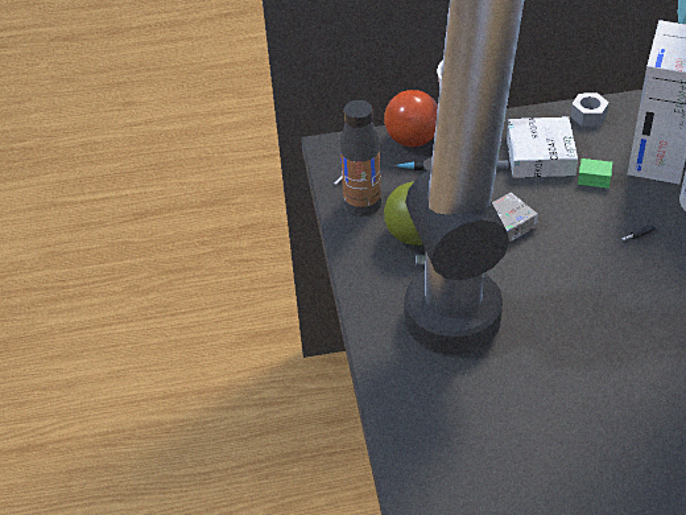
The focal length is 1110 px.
Estimate depth: the block at pixel (595, 173).
Answer:
125.5 cm.
whats closer to the camera pixel (599, 110) or pixel (412, 213)
Answer:
Pixel (412, 213).
distance camera the box at pixel (669, 101)
Answer:
119.0 cm.
Say which is nearer to the lens: pixel (657, 324) or pixel (487, 50).
Answer:
Pixel (487, 50).
Please compare pixel (496, 250) and pixel (252, 350) and say which is nearer to the camera.
Answer:
Pixel (496, 250).
The box at pixel (669, 101) and the block at pixel (595, 173): distance?
Answer:
11.7 cm.
Guess how far pixel (257, 137) is from the lens.
Answer:
266.2 cm.
Give me the direct distance from pixel (487, 50) to pixel (257, 137).
Answer:
182.1 cm.
